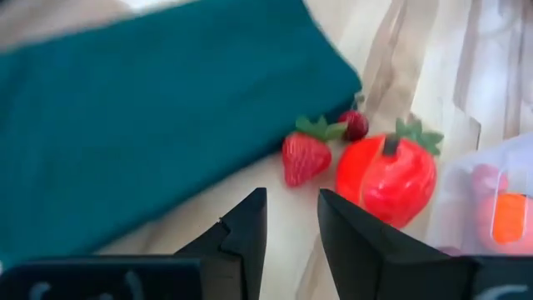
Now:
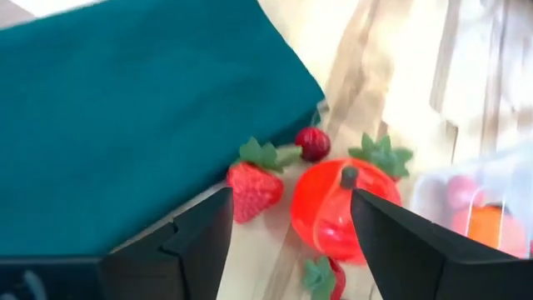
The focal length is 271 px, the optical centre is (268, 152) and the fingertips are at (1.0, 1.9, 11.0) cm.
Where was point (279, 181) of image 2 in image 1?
[328, 151]
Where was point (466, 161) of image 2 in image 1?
[491, 148]
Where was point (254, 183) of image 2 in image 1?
[308, 150]
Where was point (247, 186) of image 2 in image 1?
[302, 152]
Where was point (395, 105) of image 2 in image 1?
[422, 100]
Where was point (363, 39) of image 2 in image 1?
[393, 43]
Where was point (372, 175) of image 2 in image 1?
[411, 147]
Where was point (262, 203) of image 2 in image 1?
[315, 167]
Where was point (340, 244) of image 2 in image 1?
[383, 204]
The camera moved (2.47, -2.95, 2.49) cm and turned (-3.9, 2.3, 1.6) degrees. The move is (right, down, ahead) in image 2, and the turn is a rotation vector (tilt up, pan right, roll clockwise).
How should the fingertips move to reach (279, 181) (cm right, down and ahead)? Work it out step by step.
In image 1: (328, 151)
Lens distortion: small
With the camera's turn undone = (328, 151) rotated by (3.9, -2.3, -1.6) degrees = (317, 131)
Disparity in y = 131 − 181 = -50 px
Pixels from centre = 131 − 152 = -21 px
Depth = (focal length × move down − pixels from centre × move ahead) ÷ disparity = (271 × (-2.95) − (-21) × 2.49) ÷ (-50) = (-799.45 − (-52.29)) ÷ (-50) = -747.16 ÷ (-50) = 14.9 cm
Right of the camera = (x − centre x) × depth ÷ focal length = (279 − 268) × 14.9 ÷ 271 = 0.6 cm
Down from the camera = (y − centre y) × depth ÷ focal length = (181 − 152) × 14.9 ÷ 271 = 1.6 cm
Offset = (right, down, depth) − fingertips = (0.6, 1.6, 14.9) − (1.0, 1.9, 11.0) = (-0.4, -0.3, 3.9) cm
Between the fingers? no
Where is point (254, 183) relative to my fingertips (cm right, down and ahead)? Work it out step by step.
In image 1: (308, 150)
Lens distortion: small
With the camera's turn undone = (308, 150) rotated by (3.9, -2.3, -1.6) degrees = (297, 131)
Disparity in y = 131 − 183 = -52 px
Pixels from centre = 131 − 152 = -21 px
Depth = (focal length × move down − pixels from centre × move ahead) ÷ disparity = (271 × (-2.95) − (-21) × 2.49) ÷ (-52) = (-799.45 − (-52.29)) ÷ (-52) = -747.16 ÷ (-52) = 14.4 cm
Right of the camera = (x − centre x) × depth ÷ focal length = (254 − 268) × 14.4 ÷ 271 = -0.7 cm
Down from the camera = (y − centre y) × depth ÷ focal length = (183 − 152) × 14.4 ÷ 271 = 1.6 cm
Offset = (right, down, depth) − fingertips = (-0.7, 1.6, 14.4) − (1.0, 1.9, 11.0) = (-1.7, -0.3, 3.4) cm
Between the fingers? no
